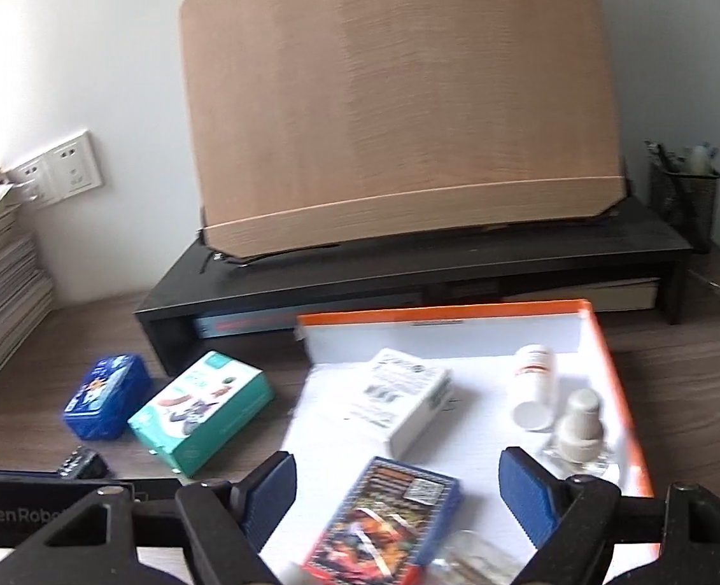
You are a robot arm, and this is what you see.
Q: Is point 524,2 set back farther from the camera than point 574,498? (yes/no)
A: Yes.
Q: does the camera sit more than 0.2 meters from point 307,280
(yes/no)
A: Yes.
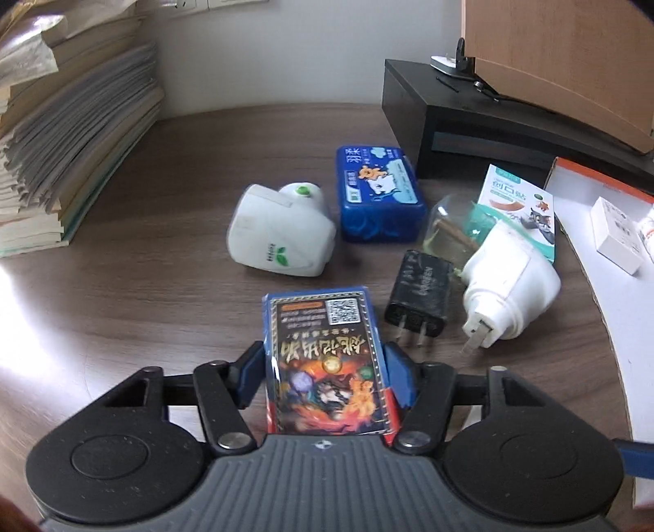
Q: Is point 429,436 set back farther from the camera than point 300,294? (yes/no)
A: No.
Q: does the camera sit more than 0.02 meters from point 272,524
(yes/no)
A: Yes.
